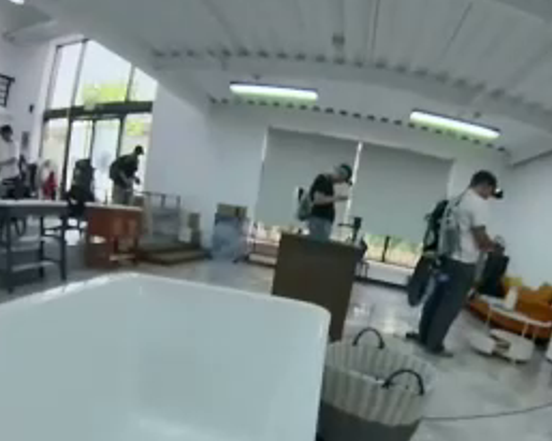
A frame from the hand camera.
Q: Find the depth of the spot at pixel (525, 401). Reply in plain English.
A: Around 1.55 metres.
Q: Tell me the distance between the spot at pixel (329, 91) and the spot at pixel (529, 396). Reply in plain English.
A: Best guess: 4.56 metres.
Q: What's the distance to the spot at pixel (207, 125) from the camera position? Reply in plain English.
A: I'd estimate 5.56 metres.
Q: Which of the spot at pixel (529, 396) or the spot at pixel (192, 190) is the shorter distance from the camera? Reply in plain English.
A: The spot at pixel (529, 396) is nearer the lens.
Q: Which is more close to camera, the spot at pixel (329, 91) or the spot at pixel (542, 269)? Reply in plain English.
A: The spot at pixel (542, 269), by the look of it.
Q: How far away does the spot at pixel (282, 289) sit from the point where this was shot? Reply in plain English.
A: It's about 1.87 metres away.
